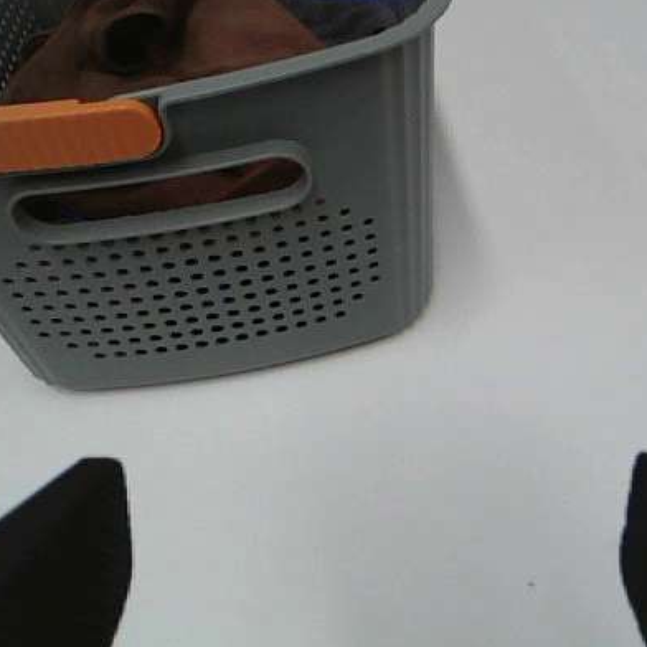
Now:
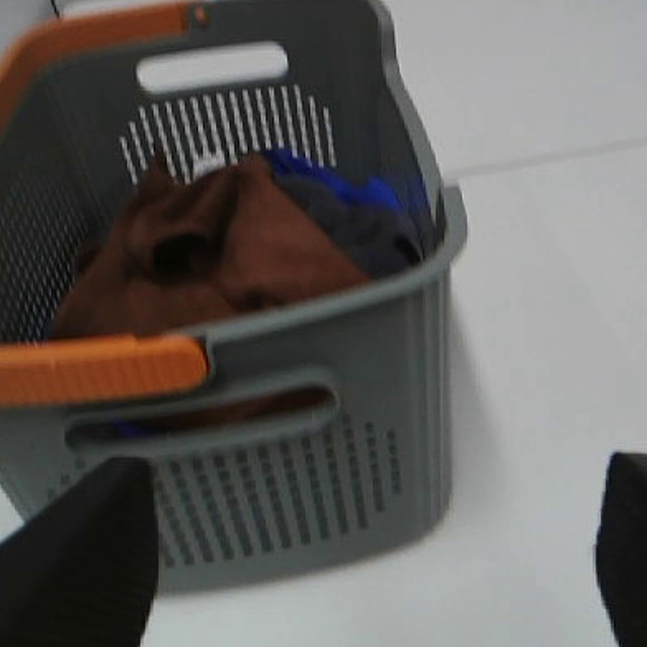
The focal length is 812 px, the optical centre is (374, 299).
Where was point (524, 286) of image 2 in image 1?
[513, 93]
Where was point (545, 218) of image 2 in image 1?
[538, 23]
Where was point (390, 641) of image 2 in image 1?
[367, 434]
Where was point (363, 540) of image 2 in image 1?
[339, 333]
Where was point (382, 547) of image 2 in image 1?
[359, 347]
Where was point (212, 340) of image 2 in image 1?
[165, 101]
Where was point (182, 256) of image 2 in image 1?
[139, 42]
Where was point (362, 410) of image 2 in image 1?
[335, 192]
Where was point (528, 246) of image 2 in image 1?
[519, 52]
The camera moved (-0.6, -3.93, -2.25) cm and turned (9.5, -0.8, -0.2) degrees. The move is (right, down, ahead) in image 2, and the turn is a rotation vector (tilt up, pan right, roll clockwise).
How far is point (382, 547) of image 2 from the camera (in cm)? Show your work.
In image 1: (359, 347)
Lens distortion: small
Corrected for the turn = (359, 347) rotated by (-9.5, 0.8, 0.2) degrees = (370, 485)
Shift in y = 485 - 547 = -62 px
Pixels from centre = 485 - 299 = 186 px
Depth = (focal length * move down - pixels from centre * move ahead) / shift = (812 * (-3.93) - 186 * (-2.25)) / (-62) = (-3191.16 - (-418.5)) / (-62) = -2772.66 / (-62) = 44.7 cm
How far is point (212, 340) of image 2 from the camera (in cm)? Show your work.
In image 1: (165, 101)
Lens distortion: small
Corrected for the turn = (165, 101) rotated by (-9.5, 0.8, 0.2) degrees = (183, 239)
Shift in y = 239 - 340 = -101 px
Pixels from centre = 239 - 299 = -60 px
Depth = (focal length * move down - pixels from centre * move ahead) / shift = (812 * (-3.93) - (-60) * (-2.25)) / (-101) = (-3191.16 - 135) / (-101) = -3326.16 / (-101) = 32.9 cm
